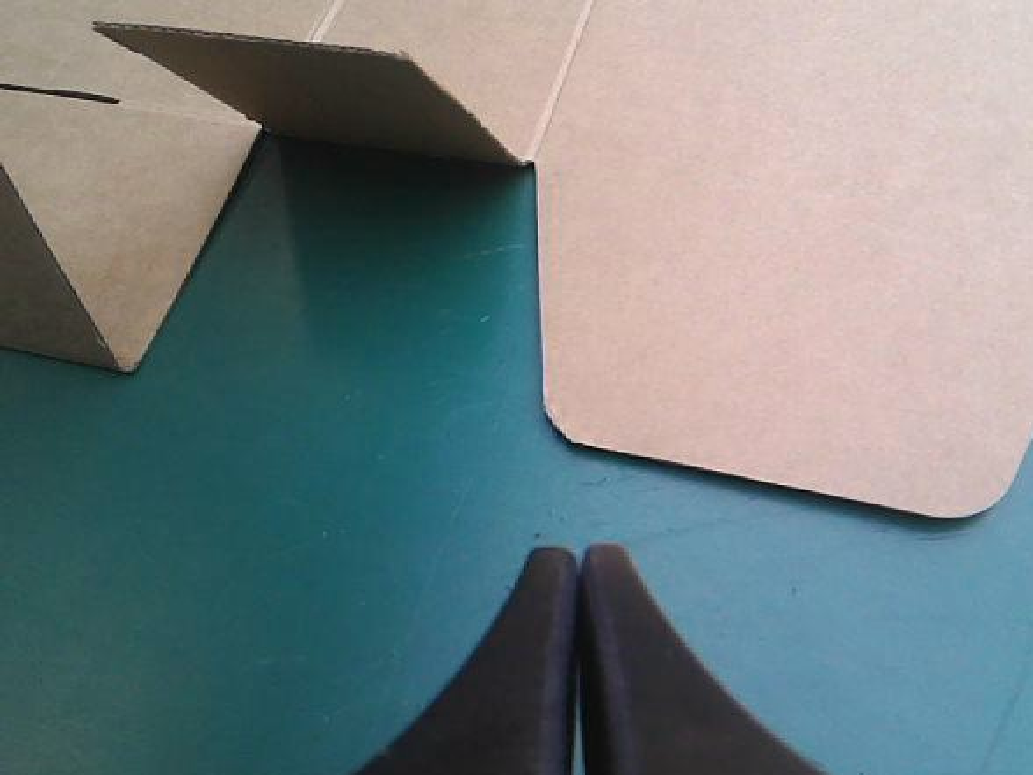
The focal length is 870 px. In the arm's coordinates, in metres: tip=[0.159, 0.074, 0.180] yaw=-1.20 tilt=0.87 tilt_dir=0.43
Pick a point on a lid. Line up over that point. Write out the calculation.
Lid: at (828, 227)
Going straight down, the gripper lands at: (589, 716)
Offset right in the picture ~ 0.073 m
Offset up in the picture ~ 0.140 m
Picture right, in the arm's axes = (cos(yaw), sin(yaw)) = (cos(-1.20), sin(-1.20)) = (0.362, -0.932)
Picture up, in the arm's axes = (-sin(yaw), cos(yaw)) = (0.932, 0.362)
Move = offset right * picture right + offset up * picture up = 0.073 * (0.362, -0.932) + 0.140 * (0.932, 0.362) = (0.157, -0.017) m
Goal = tip + move = (0.159, 0.074) + (0.157, -0.017) = (0.316, 0.057) m
Length of the move = sqrt(0.157**2 + (-0.017)**2) = 0.158 m
Lined up already (within 0.02 m)? 0.158 >= 0.02, so no
